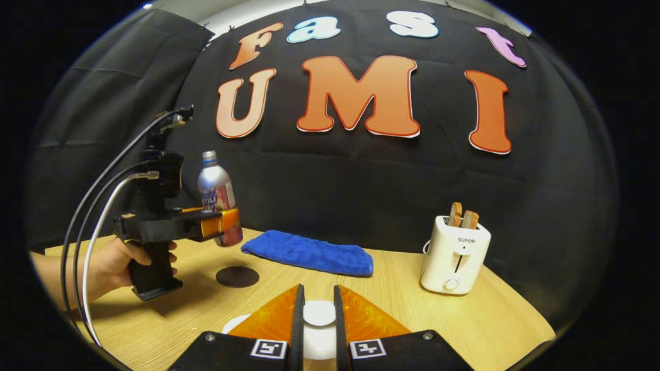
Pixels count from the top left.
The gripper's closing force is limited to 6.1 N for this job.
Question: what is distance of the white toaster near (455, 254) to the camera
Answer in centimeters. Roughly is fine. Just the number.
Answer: 31

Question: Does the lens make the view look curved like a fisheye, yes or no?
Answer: Yes

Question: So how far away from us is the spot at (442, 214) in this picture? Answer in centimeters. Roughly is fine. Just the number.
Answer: 50

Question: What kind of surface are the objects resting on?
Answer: They are resting on a light wood-look tabletop.

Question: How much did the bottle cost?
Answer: The photo can't tell.

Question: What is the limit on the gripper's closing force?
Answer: 6.1 N

